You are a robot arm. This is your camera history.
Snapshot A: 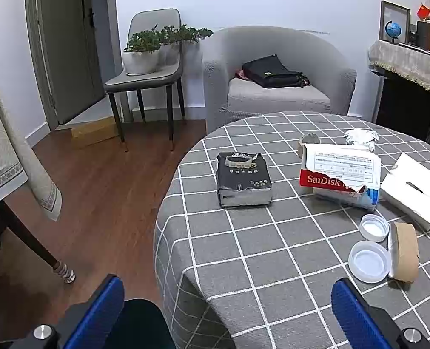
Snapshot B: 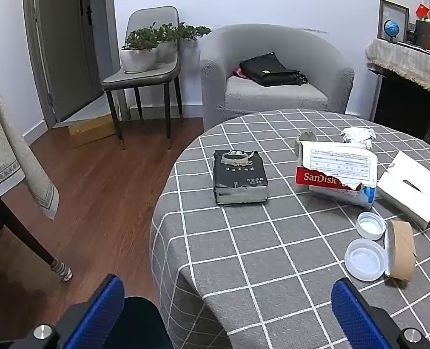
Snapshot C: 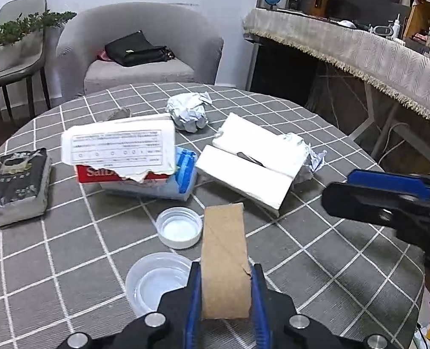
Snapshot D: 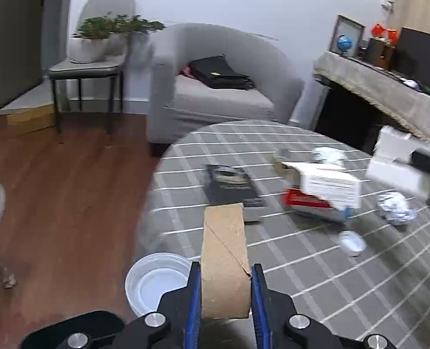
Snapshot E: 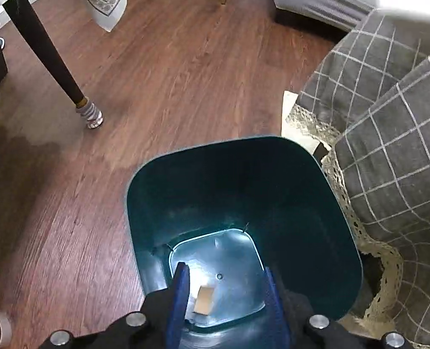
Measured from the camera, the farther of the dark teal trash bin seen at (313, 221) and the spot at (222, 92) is the spot at (222, 92).
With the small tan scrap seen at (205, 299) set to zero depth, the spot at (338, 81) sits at -0.148 m.
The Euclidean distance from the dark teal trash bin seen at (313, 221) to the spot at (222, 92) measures 0.538 m.
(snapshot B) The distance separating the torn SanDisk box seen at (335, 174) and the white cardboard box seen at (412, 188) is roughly 0.105 m.
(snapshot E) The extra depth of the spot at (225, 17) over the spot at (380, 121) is 0.820 m.
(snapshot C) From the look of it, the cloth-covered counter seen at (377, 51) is 0.708 m from the camera.
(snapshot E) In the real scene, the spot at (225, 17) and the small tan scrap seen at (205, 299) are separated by 1.105 m, point to point.
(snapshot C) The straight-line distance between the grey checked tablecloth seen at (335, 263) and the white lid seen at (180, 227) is 0.117 m.
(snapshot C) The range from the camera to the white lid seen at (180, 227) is 0.177 m.
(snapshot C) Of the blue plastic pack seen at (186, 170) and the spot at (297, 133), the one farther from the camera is the spot at (297, 133).
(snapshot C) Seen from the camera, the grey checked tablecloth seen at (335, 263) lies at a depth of 0.170 m.
